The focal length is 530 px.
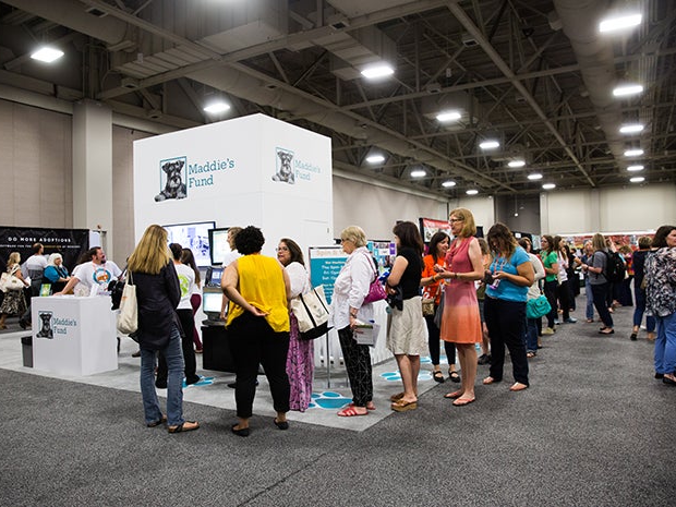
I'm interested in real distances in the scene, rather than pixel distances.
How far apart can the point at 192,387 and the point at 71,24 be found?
6.72 metres

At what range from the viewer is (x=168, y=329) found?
140 inches

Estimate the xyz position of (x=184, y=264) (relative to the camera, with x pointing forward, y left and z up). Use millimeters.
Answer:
(5494, 1593, -114)

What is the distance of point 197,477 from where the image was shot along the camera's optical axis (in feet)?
9.16

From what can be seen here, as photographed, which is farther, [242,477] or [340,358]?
[340,358]

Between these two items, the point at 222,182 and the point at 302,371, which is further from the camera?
the point at 222,182

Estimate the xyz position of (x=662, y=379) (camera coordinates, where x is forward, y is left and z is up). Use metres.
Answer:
(4.79, -2.88, -1.12)

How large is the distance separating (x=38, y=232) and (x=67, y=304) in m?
5.78

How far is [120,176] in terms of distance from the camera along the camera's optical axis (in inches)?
499

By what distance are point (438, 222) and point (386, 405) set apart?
717 centimetres

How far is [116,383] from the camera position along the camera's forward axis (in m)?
5.03

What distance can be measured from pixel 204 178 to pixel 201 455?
4.75 meters

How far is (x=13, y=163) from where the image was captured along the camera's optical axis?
10.8 m

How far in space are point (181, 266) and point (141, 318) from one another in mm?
1500

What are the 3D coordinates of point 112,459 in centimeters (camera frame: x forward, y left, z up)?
(308, 132, -120)

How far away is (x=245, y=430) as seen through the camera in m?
3.45

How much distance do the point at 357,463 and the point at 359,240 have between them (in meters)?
1.62

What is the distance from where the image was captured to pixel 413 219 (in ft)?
83.5

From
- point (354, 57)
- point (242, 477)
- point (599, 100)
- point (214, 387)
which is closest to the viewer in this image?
point (242, 477)

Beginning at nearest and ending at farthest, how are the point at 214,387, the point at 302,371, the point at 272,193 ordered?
the point at 302,371 → the point at 214,387 → the point at 272,193

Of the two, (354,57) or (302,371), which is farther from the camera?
(354,57)

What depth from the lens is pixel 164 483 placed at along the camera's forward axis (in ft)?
8.92

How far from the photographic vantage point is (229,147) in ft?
22.8
